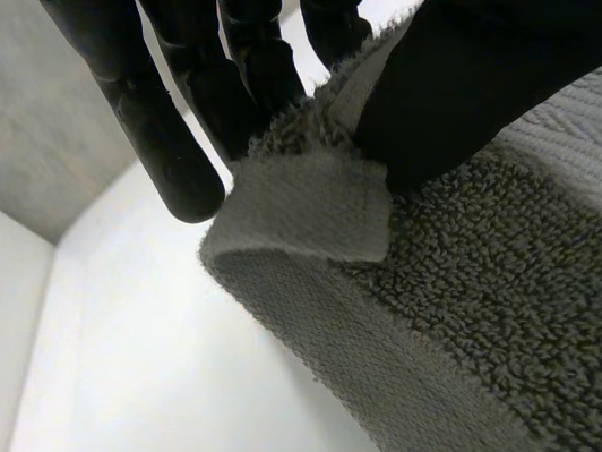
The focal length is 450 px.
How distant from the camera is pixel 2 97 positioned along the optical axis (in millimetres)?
491

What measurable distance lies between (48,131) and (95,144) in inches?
2.03

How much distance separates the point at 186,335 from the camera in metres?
0.24

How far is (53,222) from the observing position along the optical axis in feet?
1.85

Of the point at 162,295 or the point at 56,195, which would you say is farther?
the point at 56,195

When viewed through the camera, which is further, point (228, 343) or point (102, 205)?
point (102, 205)

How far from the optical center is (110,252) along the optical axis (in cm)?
41.0

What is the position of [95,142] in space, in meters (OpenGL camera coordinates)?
(-0.250, 0.102, -0.544)

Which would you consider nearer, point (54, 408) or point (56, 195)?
point (54, 408)

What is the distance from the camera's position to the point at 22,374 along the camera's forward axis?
357mm

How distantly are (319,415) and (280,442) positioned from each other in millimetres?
18

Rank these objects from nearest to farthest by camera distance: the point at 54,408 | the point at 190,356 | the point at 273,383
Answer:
1. the point at 273,383
2. the point at 190,356
3. the point at 54,408

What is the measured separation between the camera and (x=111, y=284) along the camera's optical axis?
1.177 ft

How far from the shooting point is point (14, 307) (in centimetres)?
41.6

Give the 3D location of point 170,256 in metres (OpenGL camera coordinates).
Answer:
(-0.093, -0.022, -0.320)

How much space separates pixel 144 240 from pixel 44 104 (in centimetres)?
26.0

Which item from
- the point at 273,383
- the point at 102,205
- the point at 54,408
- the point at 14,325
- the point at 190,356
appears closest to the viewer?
the point at 273,383

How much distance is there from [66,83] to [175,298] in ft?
1.19

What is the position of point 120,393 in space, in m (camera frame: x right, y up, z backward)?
(-0.100, -0.093, -0.249)

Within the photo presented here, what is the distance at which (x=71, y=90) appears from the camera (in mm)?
511

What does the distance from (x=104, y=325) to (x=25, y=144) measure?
31.5cm

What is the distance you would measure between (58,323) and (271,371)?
27.7 centimetres

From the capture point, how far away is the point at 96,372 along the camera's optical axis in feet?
0.93
